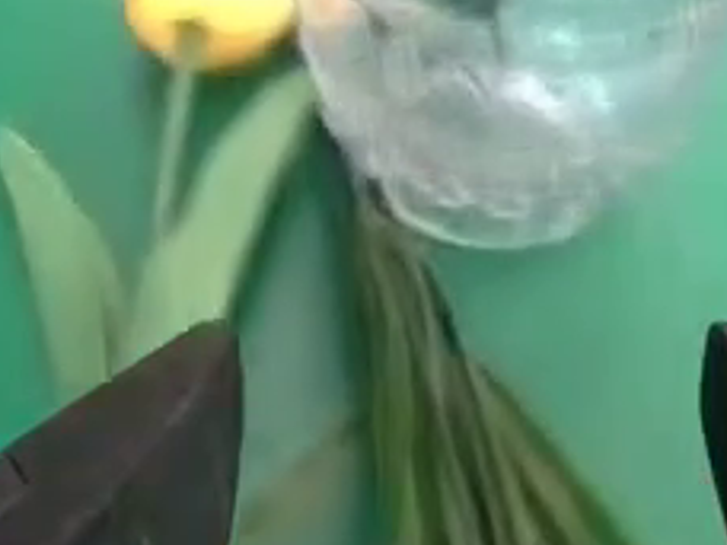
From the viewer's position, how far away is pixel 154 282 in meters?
0.177

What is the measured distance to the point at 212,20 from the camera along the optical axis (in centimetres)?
20.2

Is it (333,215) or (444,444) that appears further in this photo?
(333,215)

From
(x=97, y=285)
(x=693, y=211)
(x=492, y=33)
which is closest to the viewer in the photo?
(x=492, y=33)

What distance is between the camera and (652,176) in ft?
0.677

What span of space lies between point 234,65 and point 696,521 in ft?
0.403

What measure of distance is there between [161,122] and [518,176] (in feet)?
0.252

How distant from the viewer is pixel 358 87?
7.01 inches

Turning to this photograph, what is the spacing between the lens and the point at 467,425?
0.164m

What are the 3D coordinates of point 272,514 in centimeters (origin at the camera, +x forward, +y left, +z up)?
(16.1, 1.4, -3.7)

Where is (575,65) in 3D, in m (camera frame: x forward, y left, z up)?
(0.156, -0.033, 0.032)

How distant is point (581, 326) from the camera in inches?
7.27

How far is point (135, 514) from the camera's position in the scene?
73 mm

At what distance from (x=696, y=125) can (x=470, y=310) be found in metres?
0.071

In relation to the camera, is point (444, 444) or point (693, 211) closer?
point (444, 444)

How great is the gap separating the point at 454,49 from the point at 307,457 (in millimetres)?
69

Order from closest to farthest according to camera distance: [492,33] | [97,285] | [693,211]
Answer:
[492,33], [97,285], [693,211]

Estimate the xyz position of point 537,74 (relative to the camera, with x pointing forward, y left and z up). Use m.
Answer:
(0.158, -0.027, 0.031)

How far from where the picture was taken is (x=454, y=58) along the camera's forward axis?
0.531 feet

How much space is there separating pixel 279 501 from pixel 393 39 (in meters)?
0.076

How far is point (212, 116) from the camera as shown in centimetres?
20.7

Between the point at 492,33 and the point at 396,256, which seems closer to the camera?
the point at 492,33

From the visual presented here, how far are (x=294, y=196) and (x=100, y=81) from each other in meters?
0.053
